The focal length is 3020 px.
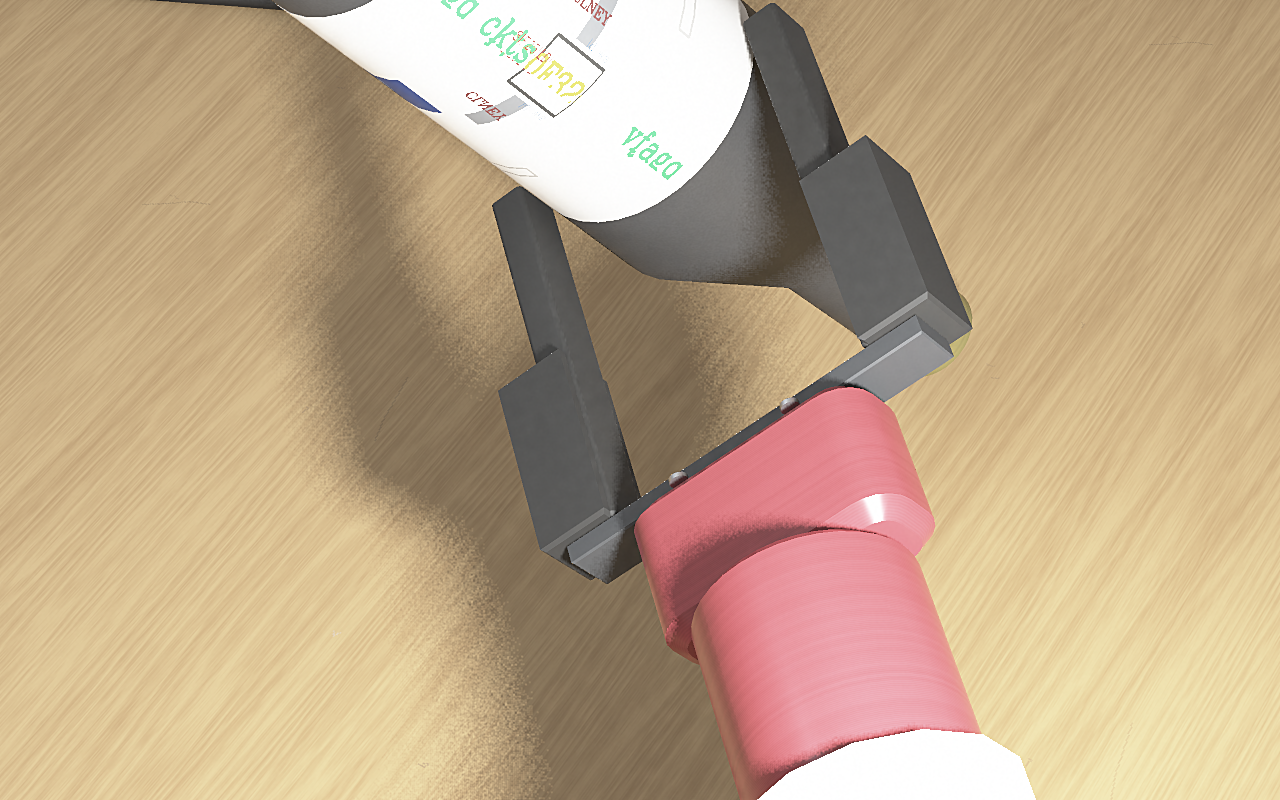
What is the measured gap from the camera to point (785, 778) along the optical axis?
64.5 cm

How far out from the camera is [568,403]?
767mm

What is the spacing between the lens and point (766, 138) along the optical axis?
2.618 feet

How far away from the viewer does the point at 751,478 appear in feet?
2.341

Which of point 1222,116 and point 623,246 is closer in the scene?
point 623,246

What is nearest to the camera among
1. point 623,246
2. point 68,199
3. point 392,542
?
point 623,246

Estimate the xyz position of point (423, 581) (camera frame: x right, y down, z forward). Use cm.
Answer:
(-6.3, 5.3, 87.5)

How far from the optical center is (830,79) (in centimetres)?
101.8

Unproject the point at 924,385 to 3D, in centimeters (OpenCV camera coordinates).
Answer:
(8.7, -0.4, 92.9)

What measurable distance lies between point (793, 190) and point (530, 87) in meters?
0.093

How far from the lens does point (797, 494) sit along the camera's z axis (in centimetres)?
70.3

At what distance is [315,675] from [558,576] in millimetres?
77

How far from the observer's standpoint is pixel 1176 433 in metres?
0.919

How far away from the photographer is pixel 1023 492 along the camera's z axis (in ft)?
2.960

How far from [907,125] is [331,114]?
0.627 ft

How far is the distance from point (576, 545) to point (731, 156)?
11.6 cm

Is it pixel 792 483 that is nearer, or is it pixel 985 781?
pixel 985 781
